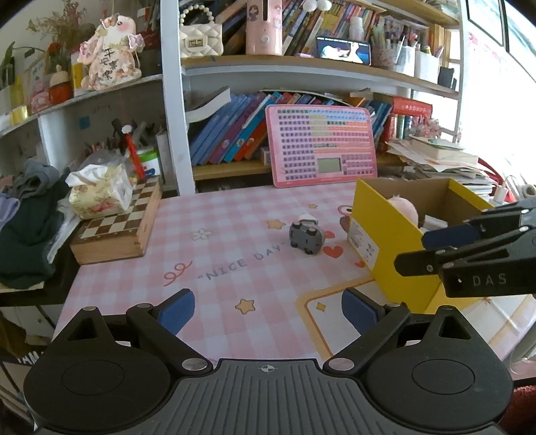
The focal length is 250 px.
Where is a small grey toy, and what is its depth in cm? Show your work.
Pixel: (305, 236)
Opposite edges: (289, 237), (324, 236)
Apparent span = √((324 − 289)² + (237 − 236)²) = 35 px
Real span ≈ 6.0 cm
Depth = focal length × real span / apparent span = 250 × 6.0 / 35 = 42.9 cm
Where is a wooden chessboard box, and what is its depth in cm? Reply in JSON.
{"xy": [120, 230], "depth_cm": 38.5}
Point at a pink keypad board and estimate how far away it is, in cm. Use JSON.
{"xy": [321, 146], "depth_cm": 63.5}
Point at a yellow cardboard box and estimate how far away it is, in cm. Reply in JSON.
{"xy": [385, 247], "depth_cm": 32.0}
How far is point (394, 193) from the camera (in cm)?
40.0
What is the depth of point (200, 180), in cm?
66.3
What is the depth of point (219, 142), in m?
0.644
